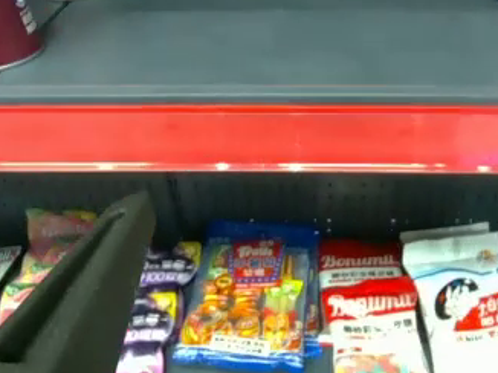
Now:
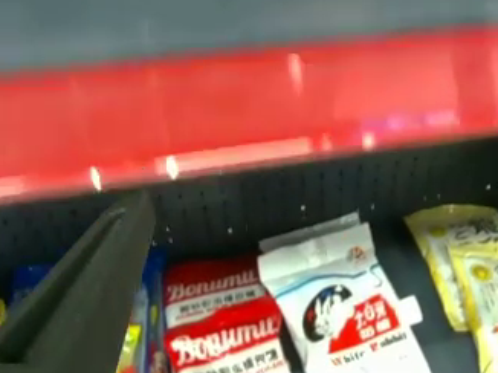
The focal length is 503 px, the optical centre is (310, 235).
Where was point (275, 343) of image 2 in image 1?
[411, 314]
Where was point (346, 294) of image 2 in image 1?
[473, 287]
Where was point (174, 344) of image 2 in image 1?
[330, 300]
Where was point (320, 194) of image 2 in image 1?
[460, 202]
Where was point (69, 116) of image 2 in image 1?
[388, 130]
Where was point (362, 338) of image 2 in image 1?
[483, 325]
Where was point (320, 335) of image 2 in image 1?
[448, 315]
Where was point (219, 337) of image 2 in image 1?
[366, 301]
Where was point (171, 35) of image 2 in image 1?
[449, 90]
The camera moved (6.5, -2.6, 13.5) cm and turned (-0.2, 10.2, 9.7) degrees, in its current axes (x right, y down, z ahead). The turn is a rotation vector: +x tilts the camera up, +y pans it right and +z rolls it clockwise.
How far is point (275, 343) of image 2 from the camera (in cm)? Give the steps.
Same point in image 1: (411, 314)
Lens distortion: small
Without the rotation = (411, 314) rotated by (0.2, -10.2, -9.7) degrees = (332, 300)
Shift in x = 332 − 275 = 57 px
Pixels from centre = 332 − 310 = 22 px
Depth = (focal length × move right − pixels from centre × move ahead) ÷ shift = (503 × 6.5 − 22 × 13.5) ÷ 57 = (3269.5 − 297) ÷ 57 = 2972.5 ÷ 57 = 52.1 cm
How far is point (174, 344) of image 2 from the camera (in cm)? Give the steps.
Same point in image 1: (330, 300)
Lens distortion: small
Without the rotation = (330, 300) rotated by (0.2, -10.2, -9.7) degrees = (251, 302)
Shift in x = 251 − 174 = 77 px
Pixels from centre = 251 − 310 = -59 px
Depth = (focal length × move right − pixels from centre × move ahead) ÷ shift = (503 × 6.5 − (-59) × 13.5) ÷ 77 = (3269.5 − (-796.5)) ÷ 77 = 4066 ÷ 77 = 52.8 cm
